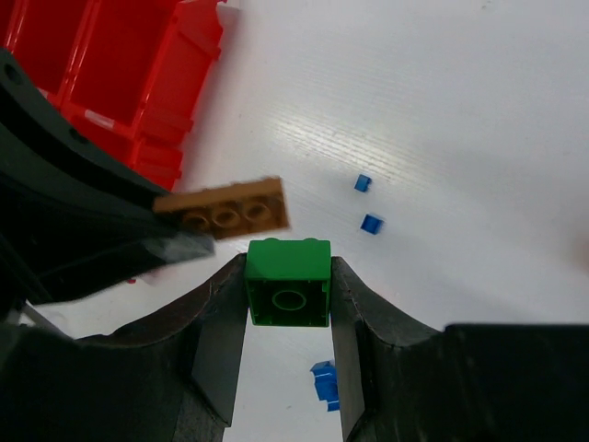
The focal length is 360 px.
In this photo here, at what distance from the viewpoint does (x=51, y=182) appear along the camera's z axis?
136 millimetres

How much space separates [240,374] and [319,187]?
234mm

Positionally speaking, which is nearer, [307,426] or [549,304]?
[549,304]

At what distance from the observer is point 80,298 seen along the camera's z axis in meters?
0.178

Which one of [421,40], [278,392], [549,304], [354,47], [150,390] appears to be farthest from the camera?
[278,392]

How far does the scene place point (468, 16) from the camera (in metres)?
0.325

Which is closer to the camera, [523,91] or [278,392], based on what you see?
[523,91]

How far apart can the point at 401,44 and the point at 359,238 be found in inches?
7.61

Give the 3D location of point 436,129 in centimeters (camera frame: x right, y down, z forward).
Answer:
(12.6, -8.4, 33.6)

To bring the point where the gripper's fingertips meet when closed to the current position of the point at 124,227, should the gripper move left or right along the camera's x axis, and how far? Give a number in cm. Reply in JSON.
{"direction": "left", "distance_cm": 7.4}

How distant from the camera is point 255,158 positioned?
407 mm

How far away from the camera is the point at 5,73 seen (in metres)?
0.135

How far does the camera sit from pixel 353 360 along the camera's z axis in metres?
0.071

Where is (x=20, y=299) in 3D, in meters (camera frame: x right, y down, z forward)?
(-0.124, 0.036, 0.158)

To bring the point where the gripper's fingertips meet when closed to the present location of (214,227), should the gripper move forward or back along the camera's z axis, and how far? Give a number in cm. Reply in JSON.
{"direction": "forward", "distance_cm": 4.1}

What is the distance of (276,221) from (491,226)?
22.3 cm

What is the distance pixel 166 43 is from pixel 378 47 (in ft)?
0.689

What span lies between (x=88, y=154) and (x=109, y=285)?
0.067 m

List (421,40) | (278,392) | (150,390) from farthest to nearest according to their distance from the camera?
(278,392) → (421,40) → (150,390)

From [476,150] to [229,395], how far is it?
0.302 meters

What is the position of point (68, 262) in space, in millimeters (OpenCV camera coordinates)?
(-105, 20, 161)

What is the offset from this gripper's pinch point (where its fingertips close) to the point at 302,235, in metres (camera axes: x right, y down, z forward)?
(0.006, -0.001, 0.237)

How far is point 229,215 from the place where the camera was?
0.610 ft

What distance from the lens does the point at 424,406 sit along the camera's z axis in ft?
0.133

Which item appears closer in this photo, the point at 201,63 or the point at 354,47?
the point at 354,47

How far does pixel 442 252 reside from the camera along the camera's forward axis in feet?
1.097

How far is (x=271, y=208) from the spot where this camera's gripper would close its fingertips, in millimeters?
43
